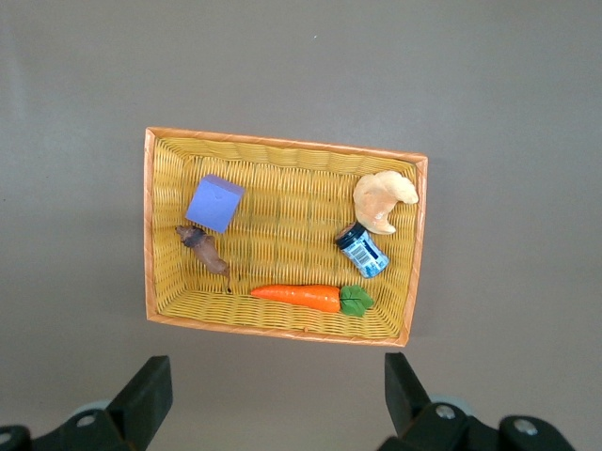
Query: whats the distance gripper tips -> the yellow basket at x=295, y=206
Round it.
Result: 16 inches.
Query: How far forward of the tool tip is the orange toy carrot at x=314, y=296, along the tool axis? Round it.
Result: 15 inches.
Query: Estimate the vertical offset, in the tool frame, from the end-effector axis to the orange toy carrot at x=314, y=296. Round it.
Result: 4 inches down.
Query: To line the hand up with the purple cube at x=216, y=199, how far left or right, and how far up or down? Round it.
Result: 4 inches left, 2 inches up.
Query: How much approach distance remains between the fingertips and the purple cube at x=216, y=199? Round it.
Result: 14 inches.
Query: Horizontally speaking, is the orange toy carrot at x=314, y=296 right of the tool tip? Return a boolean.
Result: True
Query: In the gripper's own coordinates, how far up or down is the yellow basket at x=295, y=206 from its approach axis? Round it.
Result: 2 inches up.
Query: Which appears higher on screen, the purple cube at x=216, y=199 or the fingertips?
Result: The purple cube at x=216, y=199.
